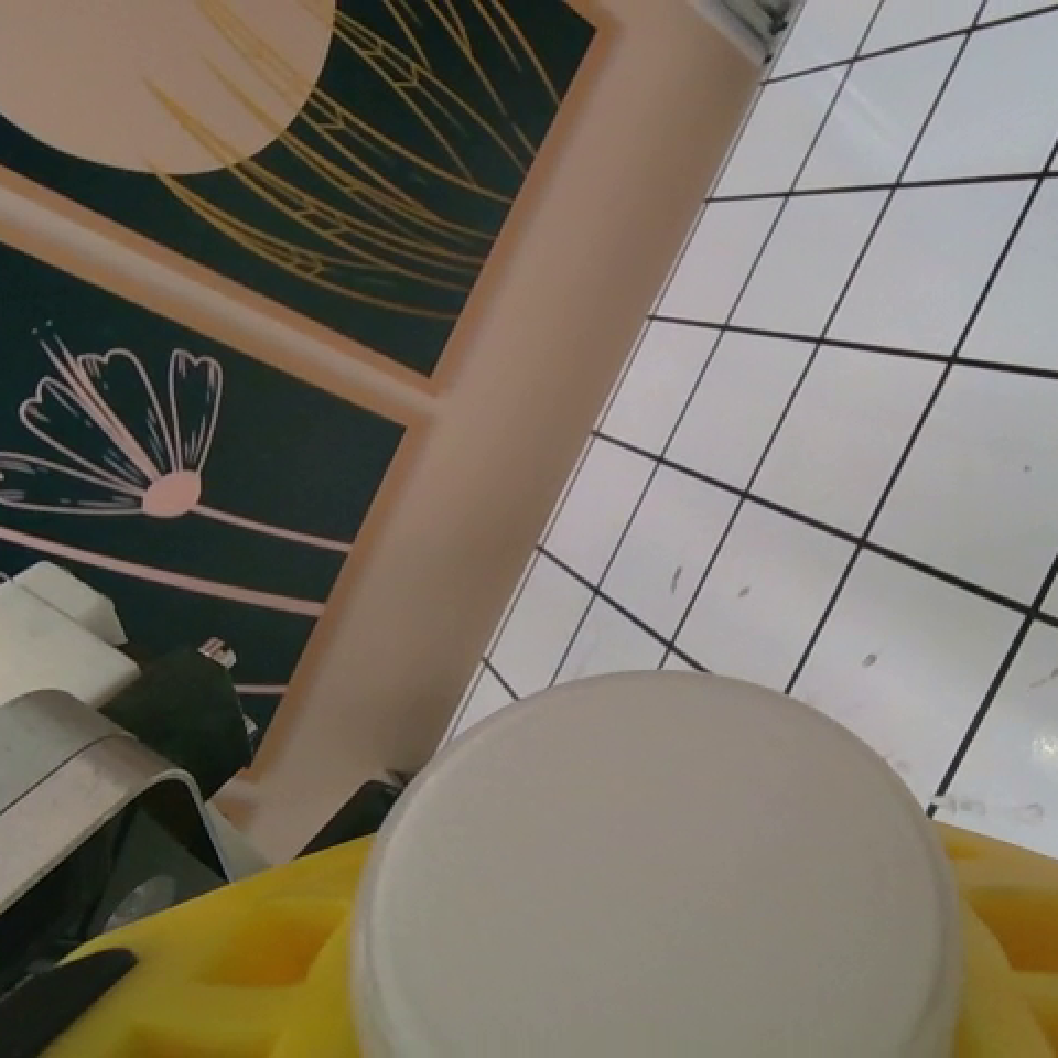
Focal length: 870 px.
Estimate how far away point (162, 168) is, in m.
0.570
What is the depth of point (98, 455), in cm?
59.3
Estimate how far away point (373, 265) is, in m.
0.650
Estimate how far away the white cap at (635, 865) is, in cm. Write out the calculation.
Actual size ≈ 4.2 cm
Edge pixels: (369, 865), (946, 865)
Apparent size = 946 - 369 = 577 px
Depth = focal length · actual size / apparent size = 870 · 4.2 / 577 = 6.3 cm
